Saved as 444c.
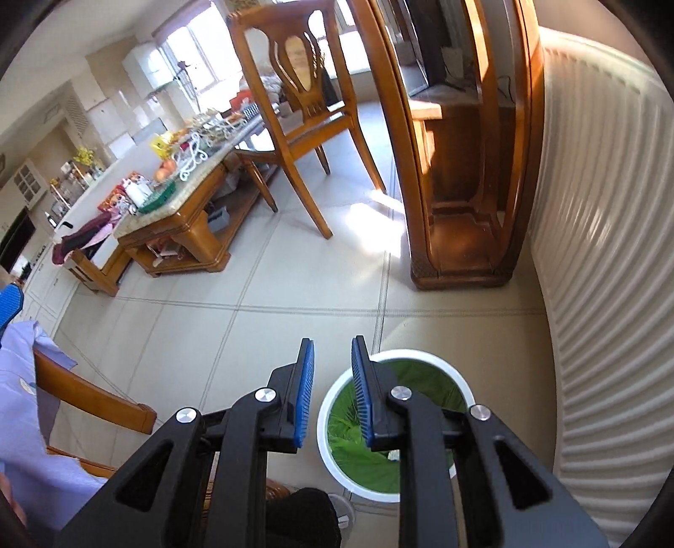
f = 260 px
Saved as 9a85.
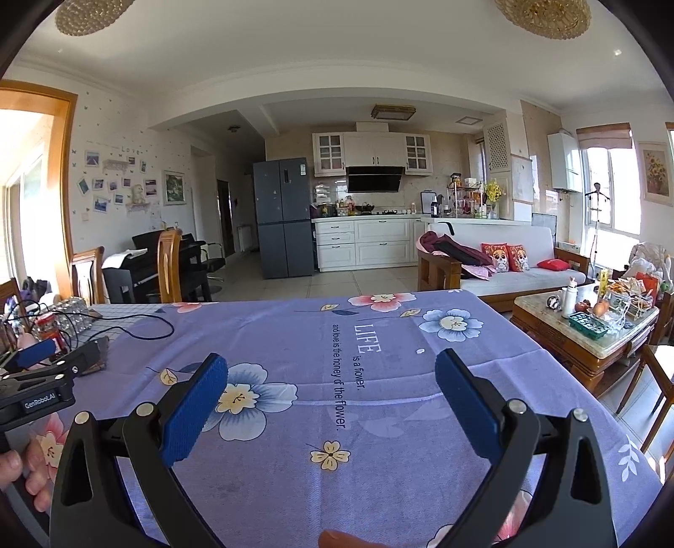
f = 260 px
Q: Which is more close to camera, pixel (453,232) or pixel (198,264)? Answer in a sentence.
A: Pixel (453,232) is nearer.
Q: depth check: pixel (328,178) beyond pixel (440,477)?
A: Yes
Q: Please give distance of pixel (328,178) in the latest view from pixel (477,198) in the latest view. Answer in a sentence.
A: The distance is about 2.332 metres.
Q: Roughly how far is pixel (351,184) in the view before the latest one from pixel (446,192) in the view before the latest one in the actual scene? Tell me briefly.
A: About 0.557 metres.
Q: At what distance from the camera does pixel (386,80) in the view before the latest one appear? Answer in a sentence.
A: I'd say 0.348 metres.
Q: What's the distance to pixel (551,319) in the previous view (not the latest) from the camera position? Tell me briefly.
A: Close to 0.476 metres.
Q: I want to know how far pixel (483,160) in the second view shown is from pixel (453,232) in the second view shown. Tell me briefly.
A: 2.480 metres
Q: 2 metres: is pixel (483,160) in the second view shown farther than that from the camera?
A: Yes
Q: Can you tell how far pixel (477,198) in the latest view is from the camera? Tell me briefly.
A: Estimated at 2.662 metres.
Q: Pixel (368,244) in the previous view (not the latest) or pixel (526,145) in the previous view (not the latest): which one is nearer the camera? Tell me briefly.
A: Pixel (526,145) in the previous view (not the latest), I think.
